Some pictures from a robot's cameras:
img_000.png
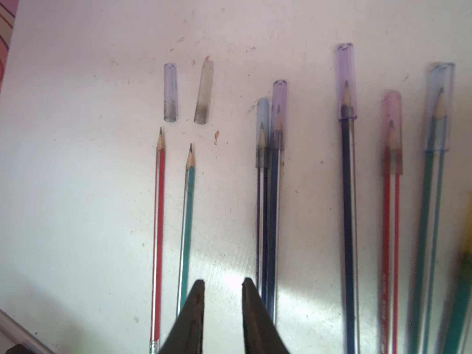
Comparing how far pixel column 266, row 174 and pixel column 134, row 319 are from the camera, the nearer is pixel column 266, row 174.
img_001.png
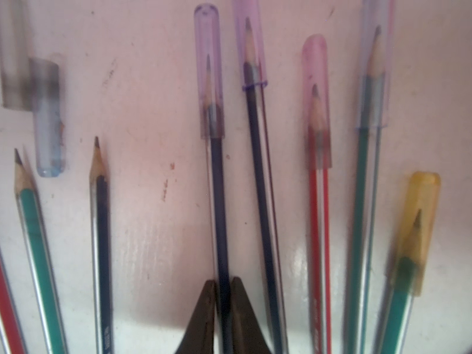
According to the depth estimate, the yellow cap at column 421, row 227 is 8.7 cm from the camera.
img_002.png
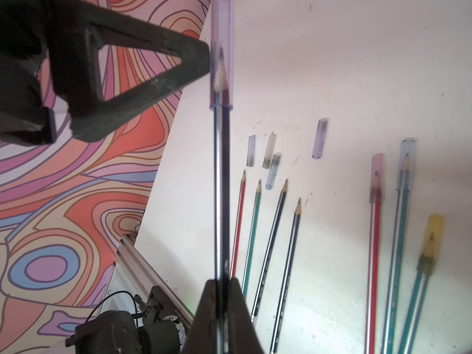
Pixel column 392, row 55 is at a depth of 23.6 cm.
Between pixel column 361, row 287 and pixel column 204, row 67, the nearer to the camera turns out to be pixel column 204, row 67.
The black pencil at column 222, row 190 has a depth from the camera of 8.9 cm.
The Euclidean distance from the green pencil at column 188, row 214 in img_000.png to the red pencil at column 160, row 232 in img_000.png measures 3.1 cm.
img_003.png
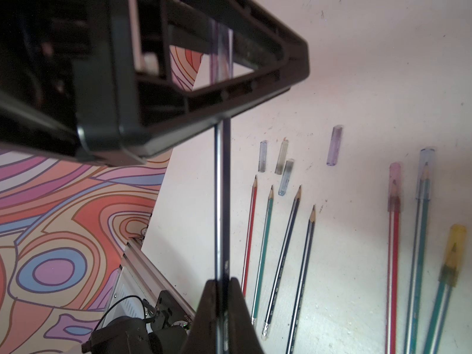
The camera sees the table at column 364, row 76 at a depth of 26.3 cm.
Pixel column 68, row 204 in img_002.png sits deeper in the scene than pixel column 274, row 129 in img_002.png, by 12.4 cm.
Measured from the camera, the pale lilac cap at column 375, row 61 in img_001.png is 8.3 cm away.
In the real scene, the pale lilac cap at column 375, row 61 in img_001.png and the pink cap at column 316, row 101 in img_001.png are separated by 2.7 cm, point to point.
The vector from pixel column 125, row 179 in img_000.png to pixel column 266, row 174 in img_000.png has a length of 13.4 cm.
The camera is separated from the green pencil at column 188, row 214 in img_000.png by 16.3 cm.
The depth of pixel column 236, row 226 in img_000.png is 15.3 cm.
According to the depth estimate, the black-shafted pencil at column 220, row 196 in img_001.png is 9.1 cm from the camera.
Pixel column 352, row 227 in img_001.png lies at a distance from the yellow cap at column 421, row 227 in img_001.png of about 2.5 cm.
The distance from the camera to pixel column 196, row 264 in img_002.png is 33.9 cm.
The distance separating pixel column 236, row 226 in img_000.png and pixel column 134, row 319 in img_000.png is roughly 12.5 cm.
